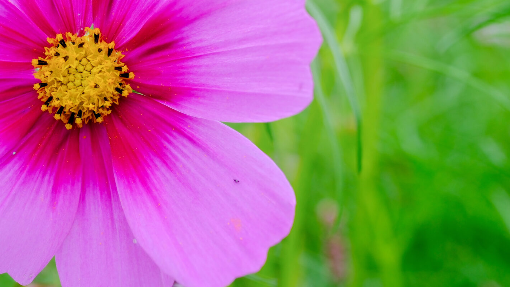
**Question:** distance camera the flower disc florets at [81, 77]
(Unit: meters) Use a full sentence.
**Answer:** Measured from the camera, the flower disc florets at [81, 77] is 0.108 meters away.

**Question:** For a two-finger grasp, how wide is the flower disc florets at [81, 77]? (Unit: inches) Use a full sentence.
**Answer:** The flower disc florets at [81, 77] is approximately 0.6 inches in width.

